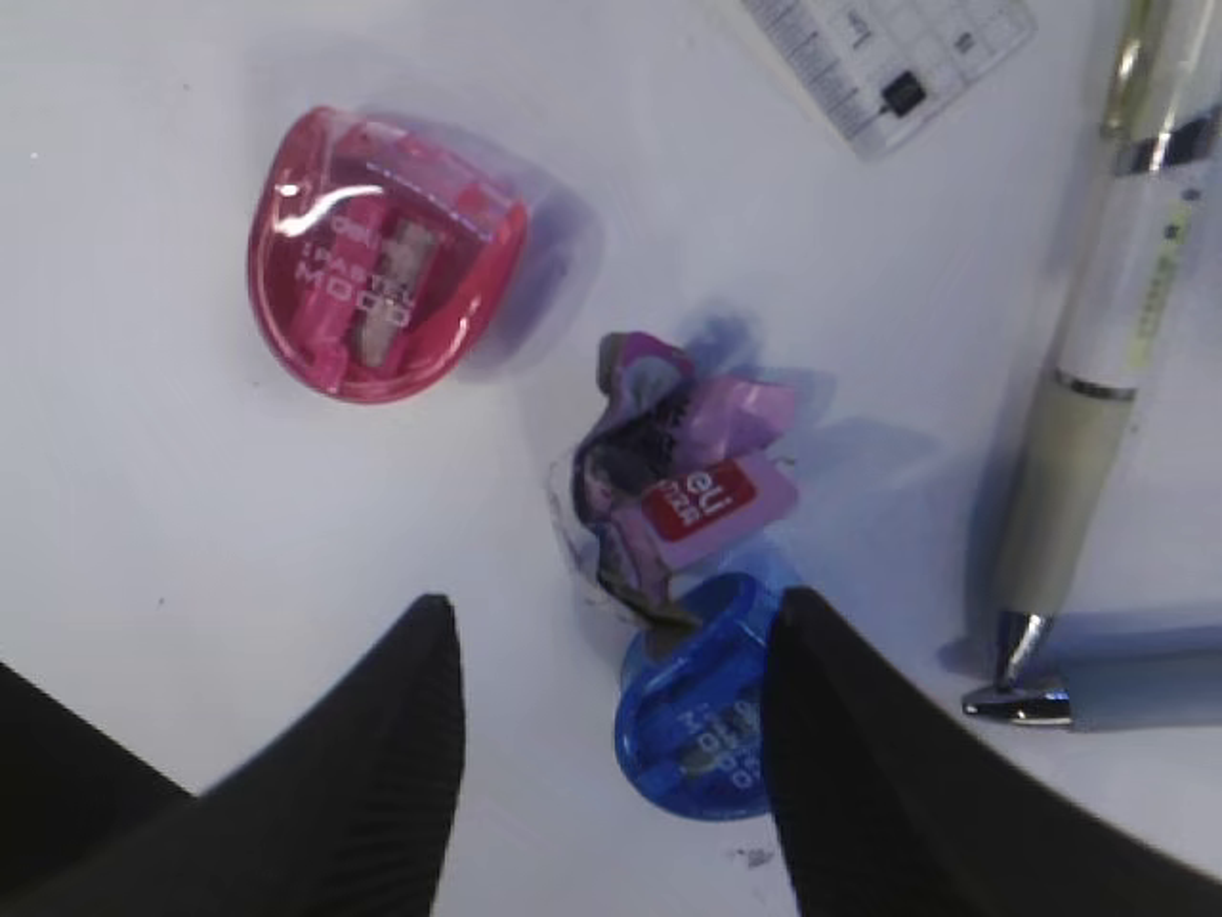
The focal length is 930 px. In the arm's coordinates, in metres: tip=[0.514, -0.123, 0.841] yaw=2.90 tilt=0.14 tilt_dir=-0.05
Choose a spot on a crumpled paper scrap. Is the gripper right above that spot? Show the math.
Crumpled paper scrap: pixel (659, 490)
Going straight down, the gripper lands at: (614, 571)
Error right in the image ≈ 0.005 m
Error up in the image ≈ 0.008 m
Image right, in the arm's axes = (cos(yaw), sin(yaw)) = (cos(2.90), sin(2.90)) = (-0.971, 0.239)
Image up, in the arm's axes = (-sin(yaw), cos(yaw)) = (-0.239, -0.971)
Move = error right · image right + error up · image up = 0.005 · (-0.971, 0.239) + 0.008 · (-0.239, -0.971) = (-0.007, -0.007) m
Goal = tip + move = (0.514, -0.123) + (-0.007, -0.007) = (0.507, -0.130) m
Length of the move = √((-0.007)² + (-0.007)²) = 0.010 m
Lined up (within 0.02 m)? 0.010 < 0.02, so yes
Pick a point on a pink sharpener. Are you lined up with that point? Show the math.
Pink sharpener: pixel (382, 258)
Going straight down, the gripper lands at: (614, 571)
Error right in the image ≈ -0.037 m
Error up in the image ≈ 0.036 m
Image right, in the arm's axes = (cos(yaw), sin(yaw)) = (cos(2.90), sin(2.90)) = (-0.971, 0.239)
Image up, in the arm's axes = (-sin(yaw), cos(yaw)) = (-0.239, -0.971)
Move = error right · image right + error up · image up = -0.037 · (-0.971, 0.239) + 0.036 · (-0.239, -0.971) = (0.027, -0.044) m
Goal = tip + move = (0.514, -0.123) + (0.027, -0.044) = (0.541, -0.167) m
Length of the move = √(0.027² + (-0.044)²) = 0.052 m
Lined up (within 0.02 m)? 0.052 ≥ 0.02, so no
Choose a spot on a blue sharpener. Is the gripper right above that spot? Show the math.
Blue sharpener: pixel (703, 703)
Going straight down, the gripper lands at: (614, 571)
Error right in the image ≈ 0.015 m
Error up in the image ≈ -0.034 m
Image right, in the arm's axes = (cos(yaw), sin(yaw)) = (cos(2.90), sin(2.90)) = (-0.971, 0.239)
Image up, in the arm's axes = (-sin(yaw), cos(yaw)) = (-0.239, -0.971)
Move = error right · image right + error up · image up = 0.015 · (-0.971, 0.239) + (-0.034) · (-0.239, -0.971) = (-0.006, 0.037) m
Goal = tip + move = (0.514, -0.123) + (-0.006, 0.037) = (0.508, -0.086) m
Length of the move = √((-0.006)² + 0.037²) = 0.037 m
Lined up (within 0.02 m)? 0.037 ≥ 0.02, so no
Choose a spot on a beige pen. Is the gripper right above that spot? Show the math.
Beige pen: pixel (1117, 342)
Going straight down, the gripper lands at: (614, 571)
Error right in the image ≈ 0.072 m
Error up in the image ≈ 0.026 m
Image right, in the arm's axes = (cos(yaw), sin(yaw)) = (cos(2.90), sin(2.90)) = (-0.971, 0.239)
Image up, in the arm's axes = (-sin(yaw), cos(yaw)) = (-0.239, -0.971)
Move = error right · image right + error up · image up = 0.072 · (-0.971, 0.239) + 0.026 · (-0.239, -0.971) = (-0.076, -0.008) m
Goal = tip + move = (0.514, -0.123) + (-0.076, -0.008) = (0.438, -0.131) m
Length of the move = √((-0.076)² + (-0.008)²) = 0.076 m
Lined up (within 0.02 m)? 0.076 ≥ 0.02, so no
